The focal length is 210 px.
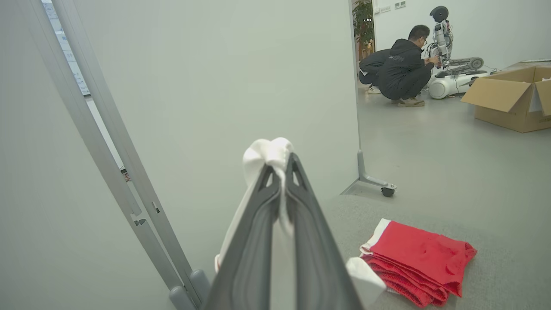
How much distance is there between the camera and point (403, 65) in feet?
7.52

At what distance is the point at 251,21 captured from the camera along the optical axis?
22.98 inches

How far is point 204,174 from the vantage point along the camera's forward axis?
0.61 metres

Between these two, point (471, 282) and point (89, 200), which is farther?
point (89, 200)

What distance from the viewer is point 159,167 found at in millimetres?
527

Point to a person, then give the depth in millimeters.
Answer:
(400, 69), 2310 millimeters

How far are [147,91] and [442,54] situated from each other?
128.27 inches

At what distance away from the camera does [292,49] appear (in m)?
0.71

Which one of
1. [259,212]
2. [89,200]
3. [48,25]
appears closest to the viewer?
[259,212]

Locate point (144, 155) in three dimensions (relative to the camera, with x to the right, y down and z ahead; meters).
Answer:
(-0.313, 0.018, 0.502)

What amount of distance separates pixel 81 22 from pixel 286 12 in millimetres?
539

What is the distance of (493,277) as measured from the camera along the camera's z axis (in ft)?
1.09

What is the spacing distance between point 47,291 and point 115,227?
0.17 meters

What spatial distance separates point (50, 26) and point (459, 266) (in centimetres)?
77.2

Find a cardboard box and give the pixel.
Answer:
[512,99]

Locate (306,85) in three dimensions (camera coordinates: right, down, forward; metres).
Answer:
(0.129, -0.248, 0.839)

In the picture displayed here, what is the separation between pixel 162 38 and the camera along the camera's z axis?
0.45m

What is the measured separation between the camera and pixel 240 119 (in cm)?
66.5

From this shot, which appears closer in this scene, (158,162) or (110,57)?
(110,57)
